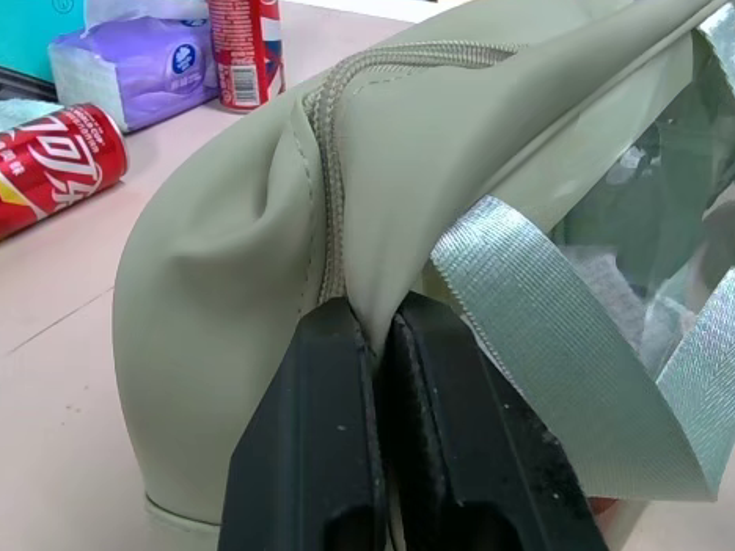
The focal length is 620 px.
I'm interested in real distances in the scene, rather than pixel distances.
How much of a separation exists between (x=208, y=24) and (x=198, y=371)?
438 millimetres

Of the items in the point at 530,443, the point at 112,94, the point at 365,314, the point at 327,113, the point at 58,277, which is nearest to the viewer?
the point at 530,443

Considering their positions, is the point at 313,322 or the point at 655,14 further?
the point at 655,14

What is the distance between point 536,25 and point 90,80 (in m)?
0.383

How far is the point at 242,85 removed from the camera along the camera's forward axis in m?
0.471

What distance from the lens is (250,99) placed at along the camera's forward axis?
476 mm

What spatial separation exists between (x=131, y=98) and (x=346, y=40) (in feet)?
0.927

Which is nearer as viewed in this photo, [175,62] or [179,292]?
[179,292]

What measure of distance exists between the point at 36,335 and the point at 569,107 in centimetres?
26.4

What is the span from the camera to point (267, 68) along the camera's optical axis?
47.3cm

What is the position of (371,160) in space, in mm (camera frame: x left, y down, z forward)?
(0, -19, 102)

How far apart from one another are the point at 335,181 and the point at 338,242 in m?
0.011

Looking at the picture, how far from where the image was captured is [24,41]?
1.556 ft

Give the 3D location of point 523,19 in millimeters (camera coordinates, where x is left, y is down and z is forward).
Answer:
(-40, -67, 165)

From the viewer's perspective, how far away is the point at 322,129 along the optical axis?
11.1cm

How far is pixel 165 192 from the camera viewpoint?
11.7 centimetres

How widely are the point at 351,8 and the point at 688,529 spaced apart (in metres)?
0.680

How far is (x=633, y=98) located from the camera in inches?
5.27

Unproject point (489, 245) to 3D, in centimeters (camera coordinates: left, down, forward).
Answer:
(-2.0, -0.5, 10.5)

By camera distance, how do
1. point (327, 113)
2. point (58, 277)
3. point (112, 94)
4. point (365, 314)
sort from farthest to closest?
point (112, 94)
point (58, 277)
point (327, 113)
point (365, 314)

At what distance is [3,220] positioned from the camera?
33.0 centimetres

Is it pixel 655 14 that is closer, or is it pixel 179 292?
pixel 179 292

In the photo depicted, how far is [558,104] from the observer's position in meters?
0.119
